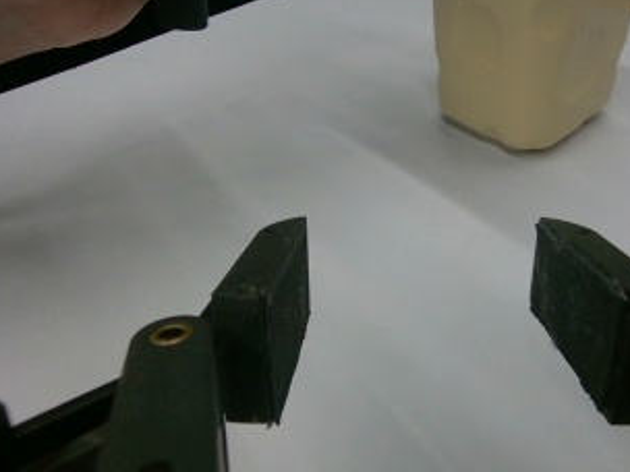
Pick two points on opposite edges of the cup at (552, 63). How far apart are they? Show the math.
Actual size ≈ 9.2 cm
Edge pixels: (438, 63), (616, 63)
Size in the image = 616 - 438 = 178 px
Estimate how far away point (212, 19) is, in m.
0.48
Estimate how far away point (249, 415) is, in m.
0.07
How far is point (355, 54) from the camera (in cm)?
37.1
